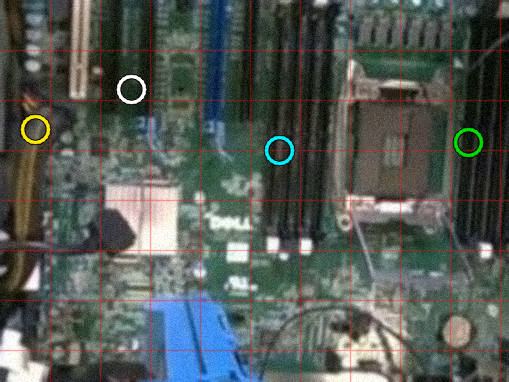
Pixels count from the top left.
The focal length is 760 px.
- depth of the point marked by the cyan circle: 19 inches
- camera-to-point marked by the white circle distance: 18 inches
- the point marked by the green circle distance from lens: 20 inches
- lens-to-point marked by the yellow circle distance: 14 inches
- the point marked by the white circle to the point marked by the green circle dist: 8 inches
